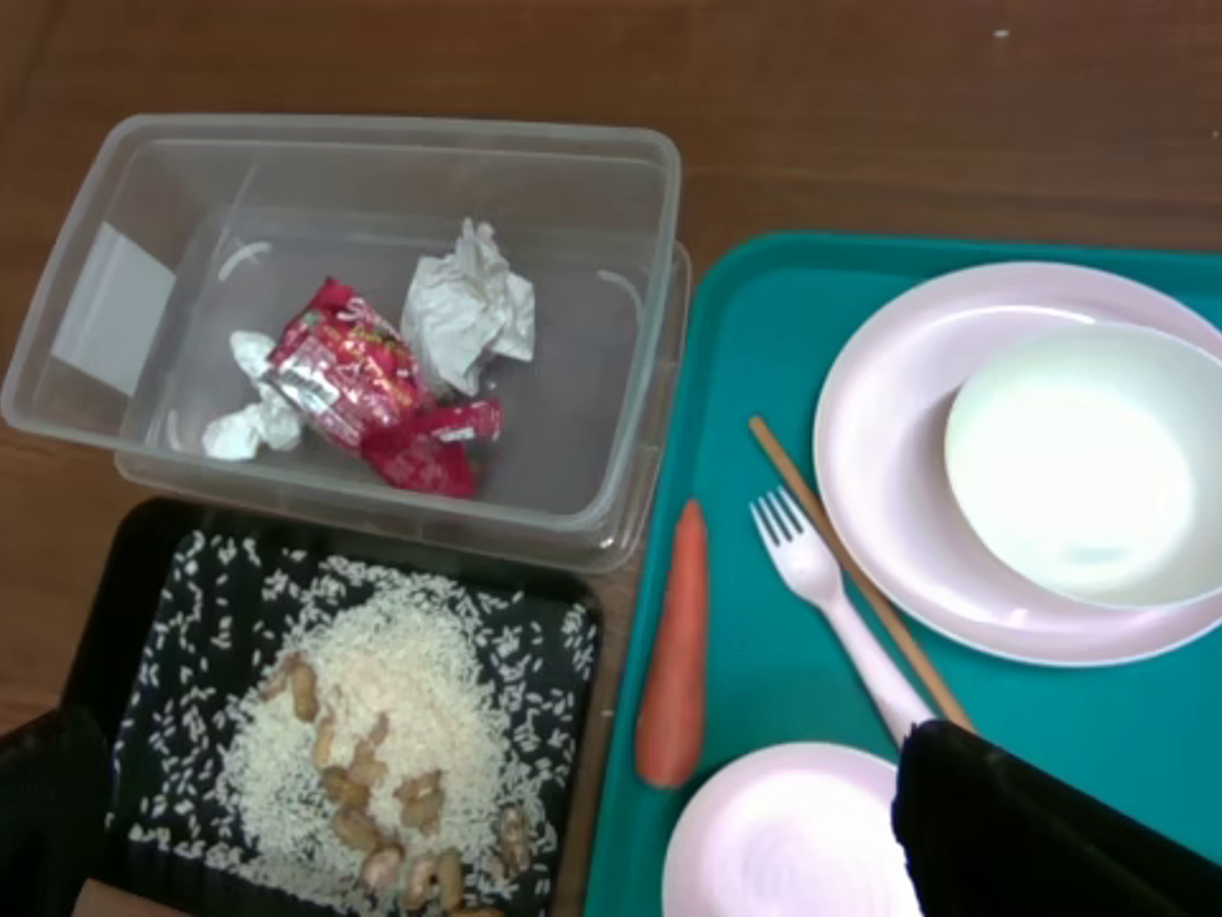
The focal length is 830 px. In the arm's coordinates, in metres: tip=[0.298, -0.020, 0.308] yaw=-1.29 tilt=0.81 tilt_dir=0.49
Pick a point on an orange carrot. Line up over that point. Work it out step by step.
Orange carrot: pixel (670, 704)
Where the gripper would land: (647, 747)
Offset right in the picture: about 0.010 m
Offset up in the picture: about 0.018 m
Picture right, in the arm's axes = (cos(yaw), sin(yaw)) = (cos(-1.29), sin(-1.29)) = (0.277, -0.961)
Picture up, in the arm's axes = (-sin(yaw), cos(yaw)) = (0.961, 0.277)
Move = offset right * picture right + offset up * picture up = 0.010 * (0.277, -0.961) + 0.018 * (0.961, 0.277) = (0.020, -0.005) m
Goal = tip + move = (0.298, -0.020) + (0.020, -0.005) = (0.318, -0.025) m
Distance to move = sqrt(0.020^2 + (-0.005)^2) = 0.021 m
Lined up before the move (within 0.02 m)? 0.021 >= 0.02, so no
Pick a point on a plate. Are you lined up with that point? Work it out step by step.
Plate: pixel (981, 306)
Where the gripper would land: (647, 747)
Offset right in the picture: about 0.169 m
Offset up in the picture: about 0.201 m
Picture right, in the arm's axes = (cos(yaw), sin(yaw)) = (cos(-1.29), sin(-1.29)) = (0.277, -0.961)
Picture up, in the arm's axes = (-sin(yaw), cos(yaw)) = (0.961, 0.277)
Move = offset right * picture right + offset up * picture up = 0.169 * (0.277, -0.961) + 0.201 * (0.961, 0.277) = (0.240, -0.107) m
Goal = tip + move = (0.298, -0.020) + (0.240, -0.107) = (0.538, -0.127) m
Distance to move = sqrt(0.240^2 + (-0.107)^2) = 0.263 m
Lined up (within 0.02 m)? 0.263 >= 0.02, so no
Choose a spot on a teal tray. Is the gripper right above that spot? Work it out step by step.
Teal tray: pixel (1179, 734)
Where the gripper would land: (647, 747)
Offset right in the picture: about 0.215 m
Offset up in the picture: about 0.005 m
Picture right, in the arm's axes = (cos(yaw), sin(yaw)) = (cos(-1.29), sin(-1.29)) = (0.277, -0.961)
Picture up, in the arm's axes = (-sin(yaw), cos(yaw)) = (0.961, 0.277)
Move = offset right * picture right + offset up * picture up = 0.215 * (0.277, -0.961) + 0.005 * (0.961, 0.277) = (0.064, -0.205) m
Goal = tip + move = (0.298, -0.020) + (0.064, -0.205) = (0.362, -0.225) m
Distance to move = sqrt(0.064^2 + (-0.205)^2) = 0.215 m
Lined up (within 0.02 m)? 0.215 >= 0.02, so no
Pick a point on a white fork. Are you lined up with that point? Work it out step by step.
White fork: pixel (805, 564)
Where the gripper would land: (647, 747)
Offset right in the picture: about 0.075 m
Offset up in the picture: about 0.081 m
Picture right, in the arm's axes = (cos(yaw), sin(yaw)) = (cos(-1.29), sin(-1.29)) = (0.277, -0.961)
Picture up, in the arm's axes = (-sin(yaw), cos(yaw)) = (0.961, 0.277)
Move = offset right * picture right + offset up * picture up = 0.075 * (0.277, -0.961) + 0.081 * (0.961, 0.277) = (0.099, -0.050) m
Goal = tip + move = (0.298, -0.020) + (0.099, -0.050) = (0.397, -0.070) m
Distance to move = sqrt(0.099^2 + (-0.050)^2) = 0.111 m
Lined up (within 0.02 m)? 0.111 >= 0.02, so no
